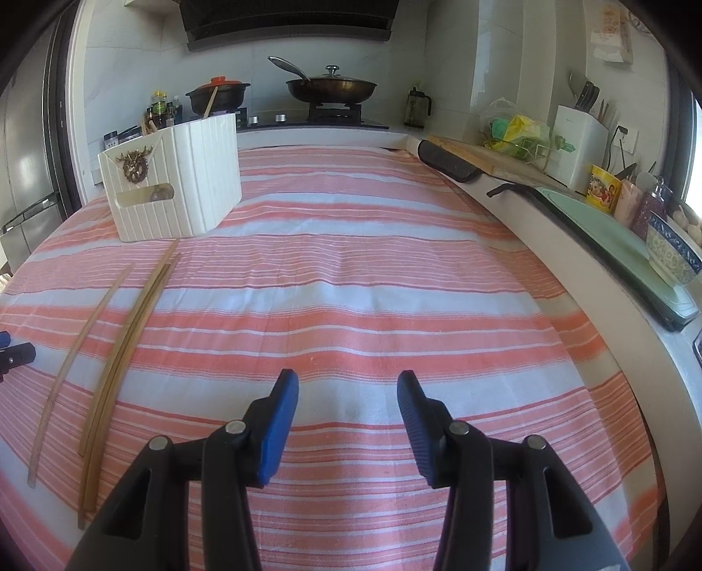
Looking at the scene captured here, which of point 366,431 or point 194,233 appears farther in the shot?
point 194,233

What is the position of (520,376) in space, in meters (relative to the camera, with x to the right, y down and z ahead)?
(0.115, 0.048, 0.148)

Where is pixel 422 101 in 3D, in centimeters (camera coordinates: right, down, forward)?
(32.1, -85.9, 87.5)

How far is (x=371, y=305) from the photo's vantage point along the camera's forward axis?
7.48 inches

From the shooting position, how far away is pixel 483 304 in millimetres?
199

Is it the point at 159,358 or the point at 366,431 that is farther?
the point at 159,358

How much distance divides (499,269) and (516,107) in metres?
0.792

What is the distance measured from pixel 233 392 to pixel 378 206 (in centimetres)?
27.5

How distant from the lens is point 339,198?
0.332 meters

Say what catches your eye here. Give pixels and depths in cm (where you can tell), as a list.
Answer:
- bowl (671, 250)
- pan (334, 88): 65.5 cm
- pot (222, 94): 65.3 cm
- box (176, 180): 20.9 cm
- chopsticks (127, 334): 15.1 cm
- tray (614, 233)

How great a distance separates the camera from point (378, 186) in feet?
1.259

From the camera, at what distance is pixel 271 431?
7.5 cm

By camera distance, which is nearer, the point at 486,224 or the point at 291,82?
the point at 486,224

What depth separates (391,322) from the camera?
0.179 meters

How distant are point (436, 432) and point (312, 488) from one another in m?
0.066

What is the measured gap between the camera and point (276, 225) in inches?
10.72

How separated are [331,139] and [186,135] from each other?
531 millimetres

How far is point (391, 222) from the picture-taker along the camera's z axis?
0.960 ft
